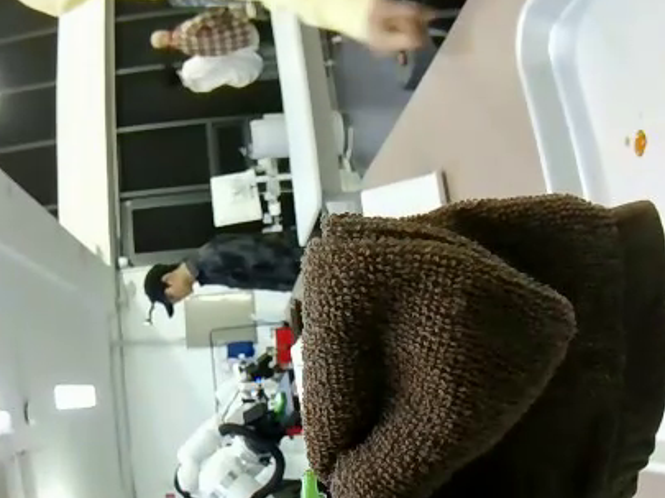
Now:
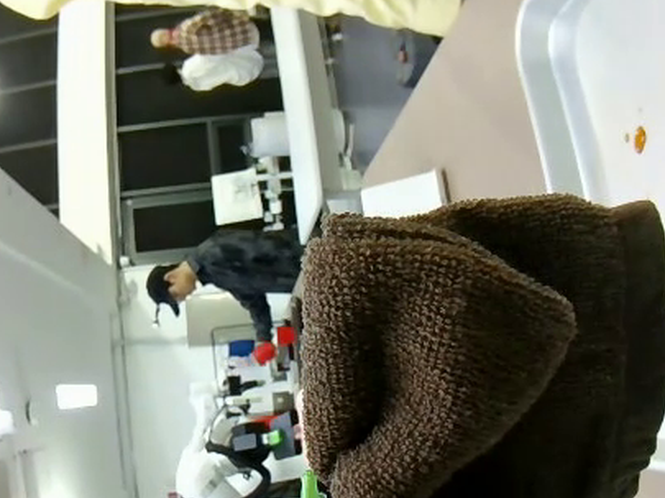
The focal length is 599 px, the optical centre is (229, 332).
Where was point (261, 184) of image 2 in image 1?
[260, 186]
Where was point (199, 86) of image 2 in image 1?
[198, 87]
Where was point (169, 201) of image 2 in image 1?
[168, 202]
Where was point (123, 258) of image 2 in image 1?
[122, 259]
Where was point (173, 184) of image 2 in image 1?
[171, 186]
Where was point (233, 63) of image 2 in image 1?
[233, 64]
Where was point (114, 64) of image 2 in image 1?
[113, 65]
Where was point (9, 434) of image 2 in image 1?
[7, 435]
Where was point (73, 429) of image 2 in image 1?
[71, 430]
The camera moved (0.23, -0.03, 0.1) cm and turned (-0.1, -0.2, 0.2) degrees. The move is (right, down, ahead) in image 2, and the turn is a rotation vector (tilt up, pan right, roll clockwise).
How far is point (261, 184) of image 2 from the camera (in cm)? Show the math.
In image 1: (260, 186)
Lens distortion: small
With the camera's turn undone = (260, 186) rotated by (0.1, 0.2, -0.2) degrees = (262, 185)
Shift in x = 262 − 261 = 1 px, too small to triangulate
Estimated depth ≈ 521.3 cm
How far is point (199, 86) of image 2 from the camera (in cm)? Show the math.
In image 1: (198, 87)
Lens distortion: too large to triangulate
Estimated depth ≈ 541.3 cm
